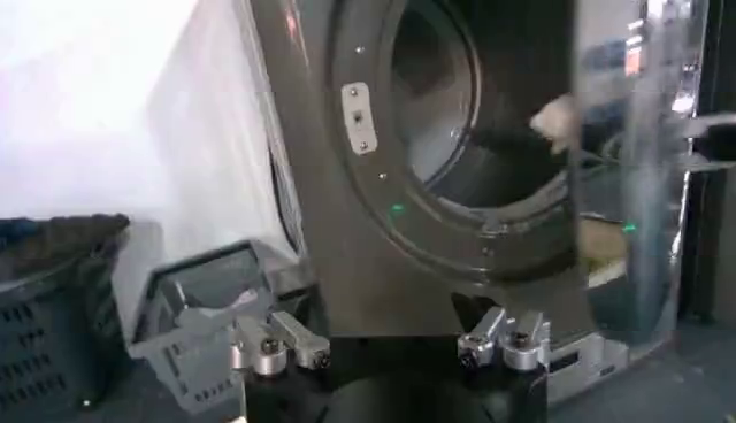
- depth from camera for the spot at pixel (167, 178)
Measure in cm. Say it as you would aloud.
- ninety-five centimetres
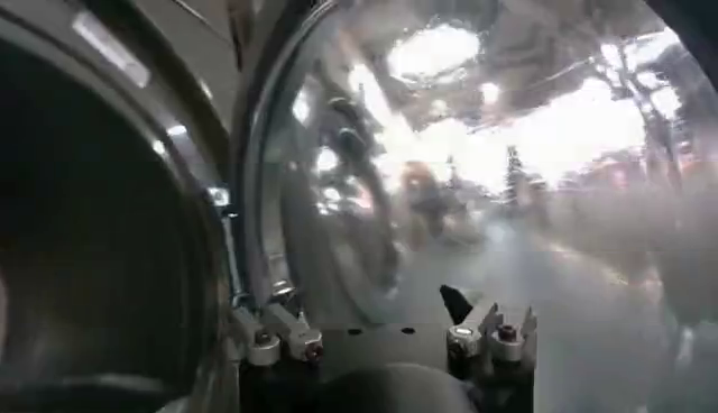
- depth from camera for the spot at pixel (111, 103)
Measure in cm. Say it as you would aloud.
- thirty-seven centimetres
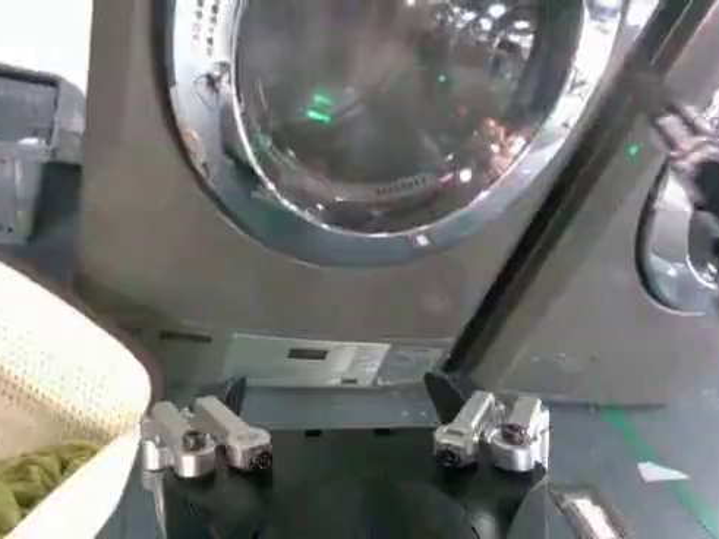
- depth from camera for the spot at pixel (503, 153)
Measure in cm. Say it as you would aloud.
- seventy-three centimetres
